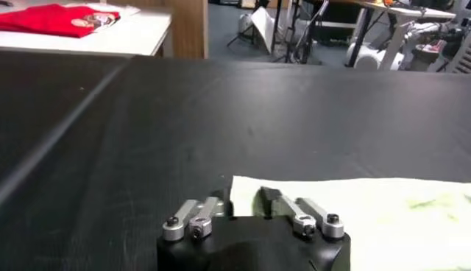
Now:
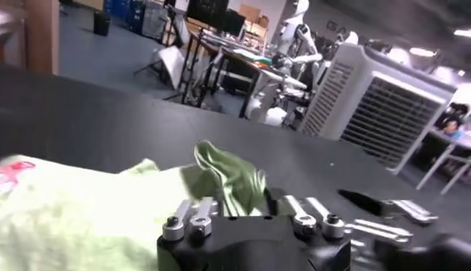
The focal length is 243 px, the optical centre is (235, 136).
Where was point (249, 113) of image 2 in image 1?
[356, 64]
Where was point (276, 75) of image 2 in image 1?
[411, 10]
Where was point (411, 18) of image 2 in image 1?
out of view
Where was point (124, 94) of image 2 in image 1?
[318, 68]
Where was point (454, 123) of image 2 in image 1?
out of view
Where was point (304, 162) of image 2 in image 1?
out of view
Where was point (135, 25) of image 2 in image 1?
out of view
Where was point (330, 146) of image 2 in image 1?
out of view
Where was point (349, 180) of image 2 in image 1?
out of view
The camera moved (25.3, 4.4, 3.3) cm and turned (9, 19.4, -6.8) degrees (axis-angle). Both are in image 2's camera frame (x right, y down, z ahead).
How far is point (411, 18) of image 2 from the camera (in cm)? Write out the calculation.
In image 1: out of view, so can't triangulate
Depth ≈ 645.1 cm
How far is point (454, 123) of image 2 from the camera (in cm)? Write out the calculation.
In image 1: out of view, so can't triangulate
Depth ≈ 355.0 cm
